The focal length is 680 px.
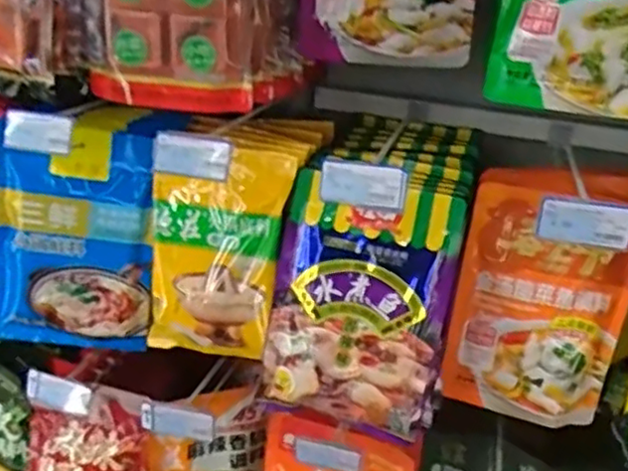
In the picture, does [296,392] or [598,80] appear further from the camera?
[296,392]

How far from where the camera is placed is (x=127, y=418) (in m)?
0.963

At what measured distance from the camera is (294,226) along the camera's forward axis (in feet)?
2.487

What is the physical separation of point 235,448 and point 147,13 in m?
0.614

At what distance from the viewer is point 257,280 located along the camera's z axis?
78.5 cm

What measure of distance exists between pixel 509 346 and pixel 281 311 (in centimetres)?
25.9

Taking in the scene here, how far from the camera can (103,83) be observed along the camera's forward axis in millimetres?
794

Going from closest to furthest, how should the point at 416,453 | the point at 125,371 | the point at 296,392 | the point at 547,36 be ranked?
the point at 547,36
the point at 296,392
the point at 416,453
the point at 125,371

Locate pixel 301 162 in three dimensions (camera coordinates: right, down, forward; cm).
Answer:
(-1.4, -8.3, 77.3)

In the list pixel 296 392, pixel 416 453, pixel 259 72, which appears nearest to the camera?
pixel 296 392

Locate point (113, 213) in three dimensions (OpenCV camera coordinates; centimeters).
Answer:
(-25.0, -2.8, 85.7)

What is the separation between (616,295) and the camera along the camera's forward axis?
74.5 cm

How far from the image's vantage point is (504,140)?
0.951 m

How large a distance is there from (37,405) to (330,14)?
669 millimetres

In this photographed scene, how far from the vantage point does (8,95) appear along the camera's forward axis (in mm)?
795

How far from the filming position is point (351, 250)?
73.9cm

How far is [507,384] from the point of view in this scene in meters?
0.771

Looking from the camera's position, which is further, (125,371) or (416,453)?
(125,371)

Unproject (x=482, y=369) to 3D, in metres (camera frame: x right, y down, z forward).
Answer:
(0.195, 0.155, 0.785)

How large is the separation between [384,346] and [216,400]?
352 mm

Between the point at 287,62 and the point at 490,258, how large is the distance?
0.349 m

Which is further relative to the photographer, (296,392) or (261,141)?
(261,141)

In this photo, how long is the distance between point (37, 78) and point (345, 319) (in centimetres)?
42.6
